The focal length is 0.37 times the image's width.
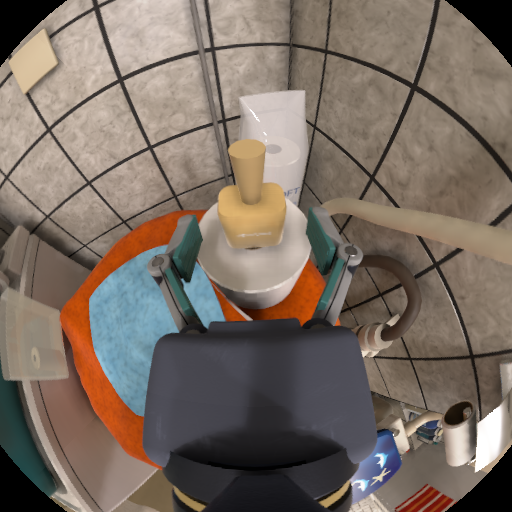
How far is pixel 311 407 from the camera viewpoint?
0.038 m

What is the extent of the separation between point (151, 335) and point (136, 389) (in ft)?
0.312

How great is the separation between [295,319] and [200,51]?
1.191 ft

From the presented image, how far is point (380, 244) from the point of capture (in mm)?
270

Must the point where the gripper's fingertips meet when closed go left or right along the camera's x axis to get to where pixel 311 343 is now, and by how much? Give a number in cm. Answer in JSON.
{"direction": "right", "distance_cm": 1.9}

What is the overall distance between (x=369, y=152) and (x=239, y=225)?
223mm

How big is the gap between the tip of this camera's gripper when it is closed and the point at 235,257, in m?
0.051

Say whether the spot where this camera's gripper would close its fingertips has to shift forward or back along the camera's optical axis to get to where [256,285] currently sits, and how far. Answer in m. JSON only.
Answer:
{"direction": "forward", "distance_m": 0.031}

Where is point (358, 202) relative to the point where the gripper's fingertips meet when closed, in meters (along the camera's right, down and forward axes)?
(0.124, -0.044, 0.064)

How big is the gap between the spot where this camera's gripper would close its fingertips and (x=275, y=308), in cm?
15.3

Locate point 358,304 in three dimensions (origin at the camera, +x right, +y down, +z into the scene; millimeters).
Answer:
(243, 115, 400)

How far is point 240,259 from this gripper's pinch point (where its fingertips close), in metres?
0.050

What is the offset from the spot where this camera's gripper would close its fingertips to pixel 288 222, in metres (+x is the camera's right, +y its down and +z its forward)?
(0.035, -0.014, 0.057)

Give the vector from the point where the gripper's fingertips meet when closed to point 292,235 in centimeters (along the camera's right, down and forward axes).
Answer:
(3.8, 0.0, 5.1)

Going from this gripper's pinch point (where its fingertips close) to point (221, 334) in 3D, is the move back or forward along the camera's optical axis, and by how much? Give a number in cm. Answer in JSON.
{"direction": "back", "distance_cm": 7.6}

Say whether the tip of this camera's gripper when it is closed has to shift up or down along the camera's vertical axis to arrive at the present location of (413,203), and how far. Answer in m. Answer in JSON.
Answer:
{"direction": "up", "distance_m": 0.046}

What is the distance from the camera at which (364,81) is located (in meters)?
0.143

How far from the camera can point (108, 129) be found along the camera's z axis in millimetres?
210

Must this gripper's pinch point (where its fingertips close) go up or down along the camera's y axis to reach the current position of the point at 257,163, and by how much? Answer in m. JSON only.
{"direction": "up", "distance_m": 0.032}

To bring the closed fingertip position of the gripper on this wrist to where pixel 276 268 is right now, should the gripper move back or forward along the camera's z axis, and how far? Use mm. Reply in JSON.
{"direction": "forward", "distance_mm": 37}
